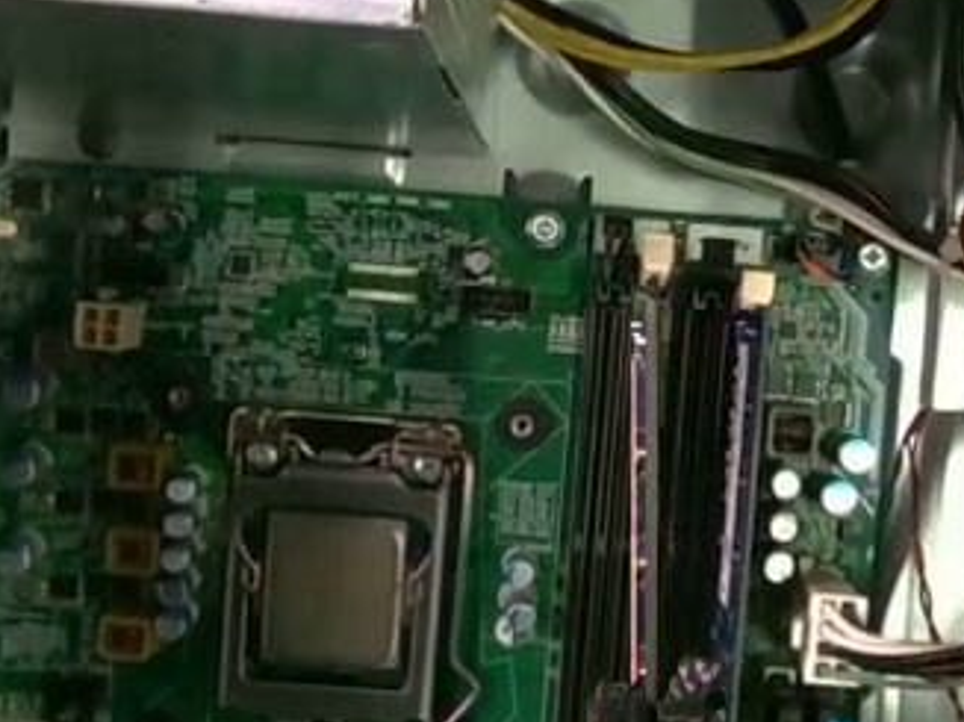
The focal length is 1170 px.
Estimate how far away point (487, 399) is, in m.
0.258
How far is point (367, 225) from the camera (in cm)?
25.6
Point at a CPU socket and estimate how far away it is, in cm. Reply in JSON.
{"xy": [352, 505], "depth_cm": 25.1}
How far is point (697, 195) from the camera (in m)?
0.266
